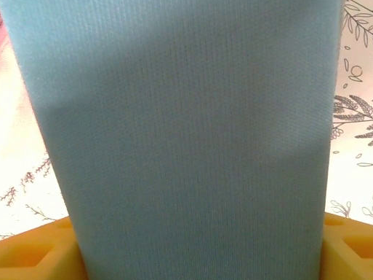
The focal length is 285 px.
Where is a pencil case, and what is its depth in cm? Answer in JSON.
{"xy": [180, 85], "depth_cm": 5.3}
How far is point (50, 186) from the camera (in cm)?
20.6
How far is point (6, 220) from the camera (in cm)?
21.8
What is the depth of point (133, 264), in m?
0.06
